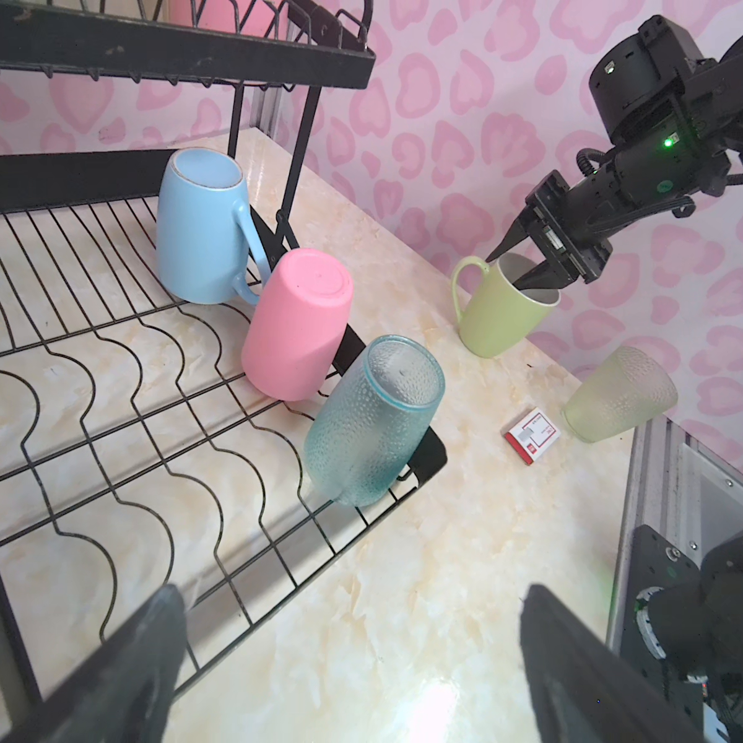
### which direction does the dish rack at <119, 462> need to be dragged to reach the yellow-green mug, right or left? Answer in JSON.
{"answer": "right"}

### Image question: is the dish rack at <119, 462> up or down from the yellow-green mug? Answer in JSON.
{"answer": "down"}

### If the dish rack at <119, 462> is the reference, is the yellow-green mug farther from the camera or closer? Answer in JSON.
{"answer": "farther"}

